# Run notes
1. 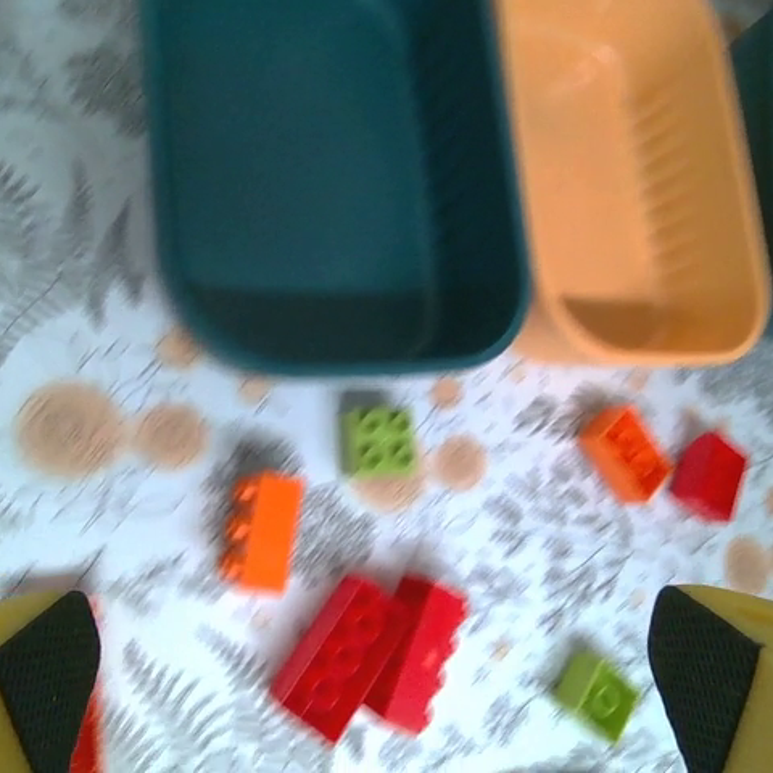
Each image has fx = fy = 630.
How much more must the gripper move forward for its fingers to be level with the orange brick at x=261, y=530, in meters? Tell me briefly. Something like 0.133 metres.
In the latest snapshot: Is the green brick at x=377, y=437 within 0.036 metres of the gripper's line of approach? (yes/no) no
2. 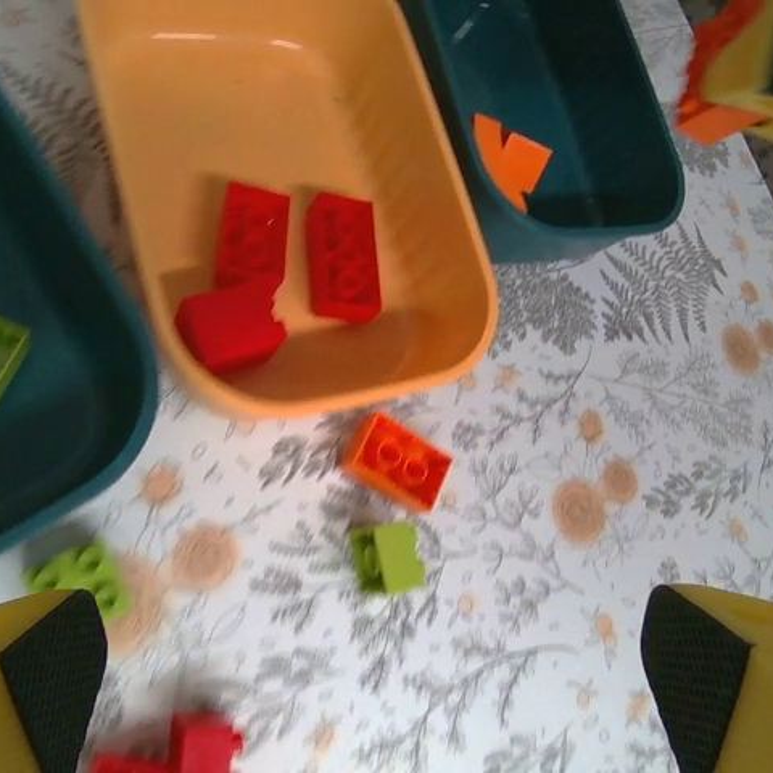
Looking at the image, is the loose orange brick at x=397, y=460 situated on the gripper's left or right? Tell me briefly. Right, no doubt.
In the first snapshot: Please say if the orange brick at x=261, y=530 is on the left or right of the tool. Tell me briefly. Looks like left.
